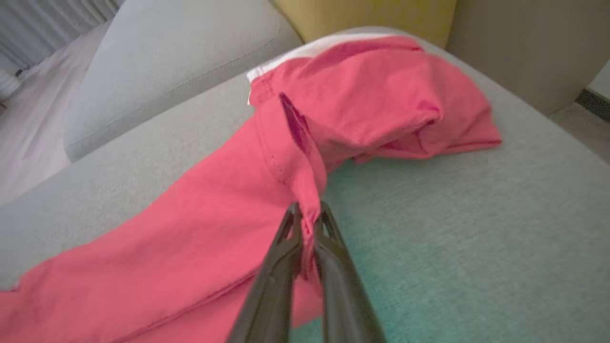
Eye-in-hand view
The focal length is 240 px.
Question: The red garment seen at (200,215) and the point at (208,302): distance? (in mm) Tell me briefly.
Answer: Around 55 mm, point to point.

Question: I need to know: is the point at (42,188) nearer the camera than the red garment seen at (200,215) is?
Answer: no

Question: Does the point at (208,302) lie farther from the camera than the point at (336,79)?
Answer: no

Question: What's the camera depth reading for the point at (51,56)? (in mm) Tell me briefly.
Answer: I'd say 2442 mm.

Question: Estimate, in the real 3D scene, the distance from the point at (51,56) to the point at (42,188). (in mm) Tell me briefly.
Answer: About 3605 mm, straight-line.

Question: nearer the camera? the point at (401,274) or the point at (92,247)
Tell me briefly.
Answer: The point at (401,274) is closest.

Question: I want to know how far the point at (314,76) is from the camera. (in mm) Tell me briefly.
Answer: That's 193 mm.

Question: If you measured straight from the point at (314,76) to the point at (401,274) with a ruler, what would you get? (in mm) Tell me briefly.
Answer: It's about 162 mm.

